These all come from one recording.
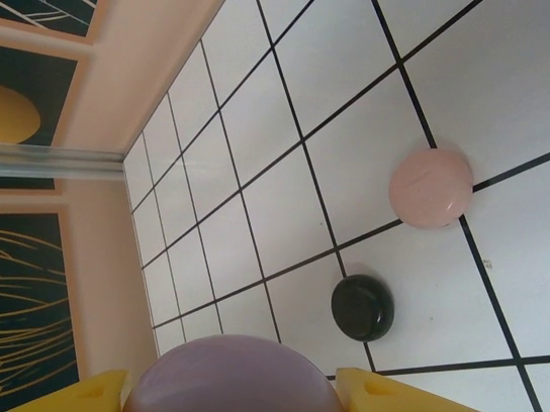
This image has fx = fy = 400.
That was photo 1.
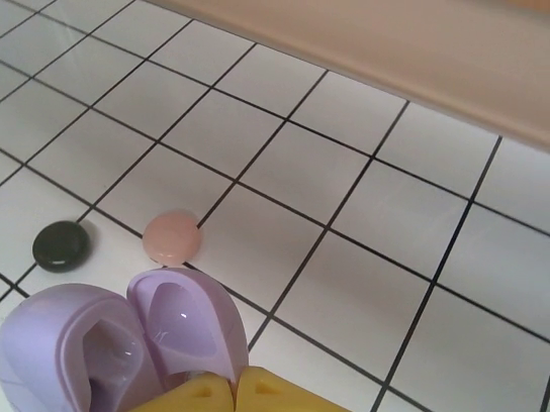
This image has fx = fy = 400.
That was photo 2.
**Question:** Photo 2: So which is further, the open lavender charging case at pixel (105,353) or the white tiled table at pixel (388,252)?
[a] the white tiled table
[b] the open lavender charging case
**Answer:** [a]

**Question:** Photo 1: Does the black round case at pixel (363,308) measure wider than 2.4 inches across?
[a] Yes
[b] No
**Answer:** [b]

